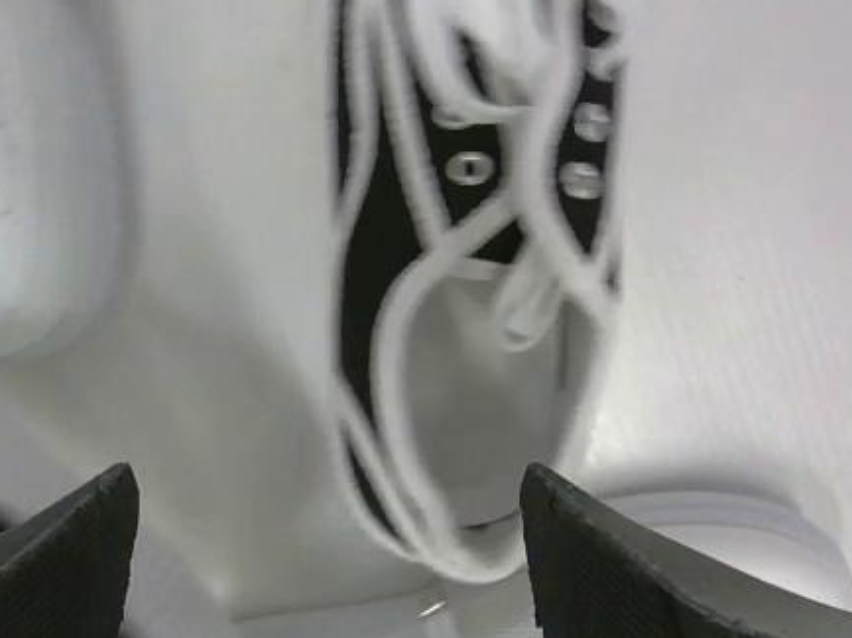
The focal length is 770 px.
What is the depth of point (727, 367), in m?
0.258
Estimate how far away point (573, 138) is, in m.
0.171
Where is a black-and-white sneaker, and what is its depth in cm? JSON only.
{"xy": [485, 12], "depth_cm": 16.8}
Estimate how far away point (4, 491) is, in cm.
20.1
